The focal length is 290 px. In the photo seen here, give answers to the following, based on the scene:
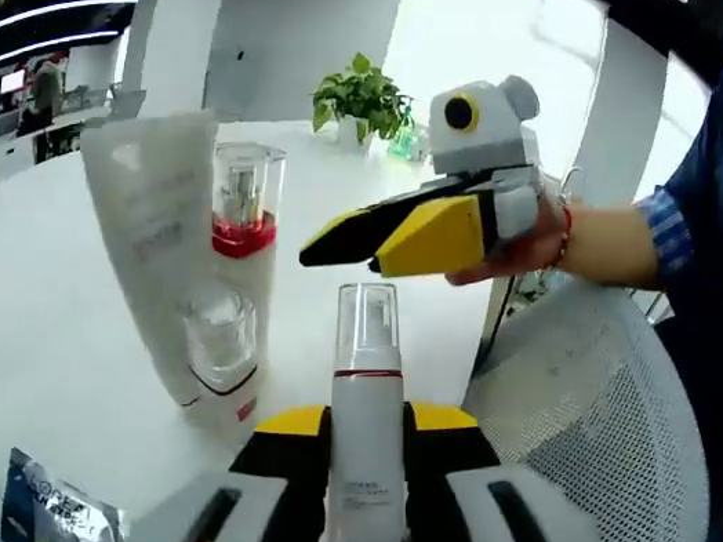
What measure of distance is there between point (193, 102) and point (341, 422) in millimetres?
3248

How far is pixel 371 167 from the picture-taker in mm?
884

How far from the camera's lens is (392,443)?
3.62 inches

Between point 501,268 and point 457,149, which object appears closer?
point 457,149

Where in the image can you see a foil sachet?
(58,528)

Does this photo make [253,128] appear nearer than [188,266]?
No

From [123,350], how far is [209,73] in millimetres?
3960

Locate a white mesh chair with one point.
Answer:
(593,451)

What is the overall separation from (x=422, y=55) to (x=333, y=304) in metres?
2.609

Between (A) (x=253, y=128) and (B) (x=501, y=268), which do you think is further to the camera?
(A) (x=253, y=128)

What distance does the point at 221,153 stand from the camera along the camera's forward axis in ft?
0.384

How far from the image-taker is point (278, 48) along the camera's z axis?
91.52 inches

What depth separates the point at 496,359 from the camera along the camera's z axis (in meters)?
0.298

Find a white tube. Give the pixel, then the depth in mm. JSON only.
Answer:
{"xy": [156, 231], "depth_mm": 88}

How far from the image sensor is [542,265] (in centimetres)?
21.4

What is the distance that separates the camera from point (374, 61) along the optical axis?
2.143 m

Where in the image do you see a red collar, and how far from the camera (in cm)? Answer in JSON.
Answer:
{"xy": [244, 224], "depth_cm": 13.7}

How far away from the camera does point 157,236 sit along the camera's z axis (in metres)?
0.090

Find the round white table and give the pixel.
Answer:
(28, 313)

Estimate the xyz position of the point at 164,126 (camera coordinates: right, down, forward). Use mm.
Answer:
(-69, -51, 76)

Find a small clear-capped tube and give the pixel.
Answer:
(220, 348)

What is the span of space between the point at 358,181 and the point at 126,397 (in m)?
0.667

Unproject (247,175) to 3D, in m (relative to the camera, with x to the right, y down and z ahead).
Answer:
(-0.055, -0.046, 0.129)
